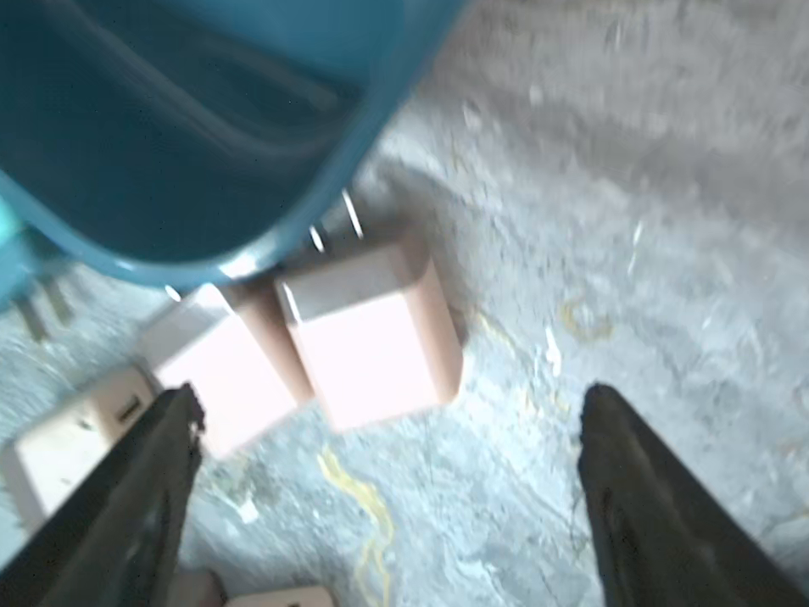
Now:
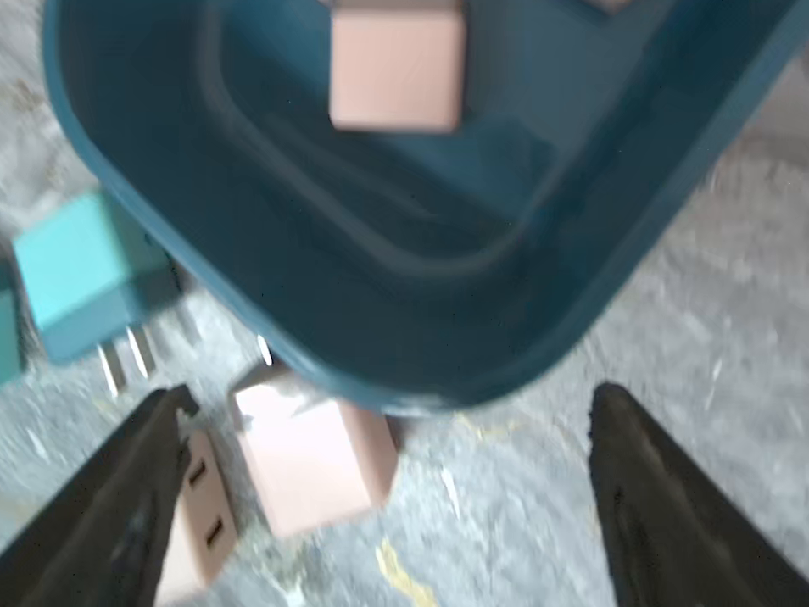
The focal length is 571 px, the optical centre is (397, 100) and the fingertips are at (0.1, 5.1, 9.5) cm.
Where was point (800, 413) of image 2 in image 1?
[727, 264]
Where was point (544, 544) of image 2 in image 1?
[478, 430]
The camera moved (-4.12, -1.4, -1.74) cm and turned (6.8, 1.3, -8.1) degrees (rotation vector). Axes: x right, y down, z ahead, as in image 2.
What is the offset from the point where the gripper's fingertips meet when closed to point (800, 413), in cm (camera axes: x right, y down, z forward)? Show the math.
Match in image 1: (727, 264)
Lens distortion: small
With the camera's turn undone = (727, 264) rotated by (-6.8, -1.3, 8.1) degrees = (693, 384)
Parallax in x = 693 - 800 = -107 px
Pixels from centre = 693 - 397 = 296 px
Depth = (focal length · move right - pixels from centre · move ahead) / parallax = (571 · (-4.12) - 296 · (-1.74)) / (-107) = (-2352.52 - (-515.04)) / (-107) = -1837.48 / (-107) = 17.2 cm
Right of the camera ≈ 12.2 cm
Down from the camera ≈ 8.8 cm
From the fingertips = (right, down, depth) - fingertips = (12.2, 8.8, 17.2) - (0.1, 5.1, 9.5) = (12.1, 3.7, 7.7) cm
Between the fingers? no
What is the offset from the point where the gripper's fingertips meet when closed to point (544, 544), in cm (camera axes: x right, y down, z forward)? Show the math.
Match in image 1: (478, 430)
Lens distortion: small
With the camera's turn undone = (478, 430) rotated by (-6.8, -1.3, 8.1) degrees = (415, 535)
Parallax in x = 415 - 544 = -129 px
Pixels from centre = 415 - 397 = 18 px
Depth = (focal length · move right - pixels from centre · move ahead) / parallax = (571 · (-4.12) - 18 · (-1.74)) / (-129) = (-2352.52 - (-31.32)) / (-129) = -2321.2 / (-129) = 18.0 cm
Right of the camera ≈ 4.7 cm
Down from the camera ≈ 13.1 cm
From the fingertips = (right, down, depth) - fingertips = (4.7, 13.1, 18.0) - (0.1, 5.1, 9.5) = (4.6, 8.0, 8.5) cm
Between the fingers? no
